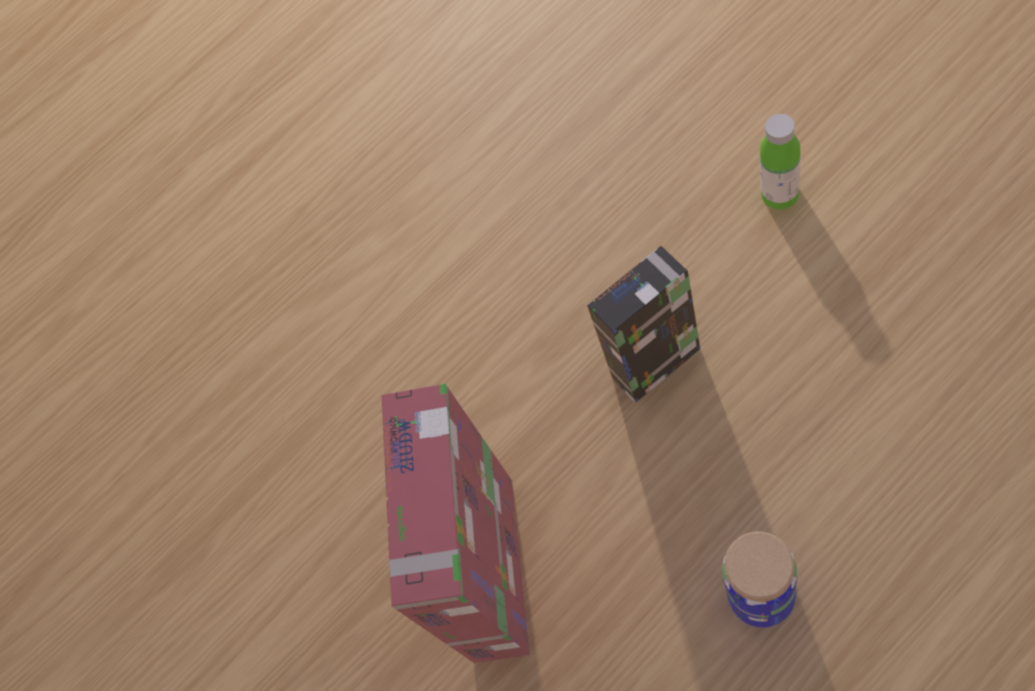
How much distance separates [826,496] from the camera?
45.19 inches

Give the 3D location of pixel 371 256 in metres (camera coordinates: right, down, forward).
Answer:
(-0.181, -0.110, 1.391)

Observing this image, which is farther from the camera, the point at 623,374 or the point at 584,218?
the point at 584,218

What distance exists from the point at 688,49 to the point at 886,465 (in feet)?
1.934

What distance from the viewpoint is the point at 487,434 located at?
1.257 meters

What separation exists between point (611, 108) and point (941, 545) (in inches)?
25.68

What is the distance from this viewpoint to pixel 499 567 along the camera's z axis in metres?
1.072

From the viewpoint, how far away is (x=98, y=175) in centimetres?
154.4

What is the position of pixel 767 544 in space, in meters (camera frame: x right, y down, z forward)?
(0.226, 0.180, 1.016)

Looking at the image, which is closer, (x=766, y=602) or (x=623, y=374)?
(x=766, y=602)

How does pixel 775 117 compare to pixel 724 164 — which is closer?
pixel 775 117

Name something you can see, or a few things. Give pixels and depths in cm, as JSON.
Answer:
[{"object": "bottle", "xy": [779, 163], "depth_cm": 121.5}]

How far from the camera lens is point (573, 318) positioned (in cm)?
129.5

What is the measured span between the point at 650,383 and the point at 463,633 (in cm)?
35.5

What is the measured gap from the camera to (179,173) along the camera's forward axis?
1514mm

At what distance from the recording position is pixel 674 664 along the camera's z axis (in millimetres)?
1110

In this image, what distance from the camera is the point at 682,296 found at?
1.118m

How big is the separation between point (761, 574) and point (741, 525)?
15.0 cm
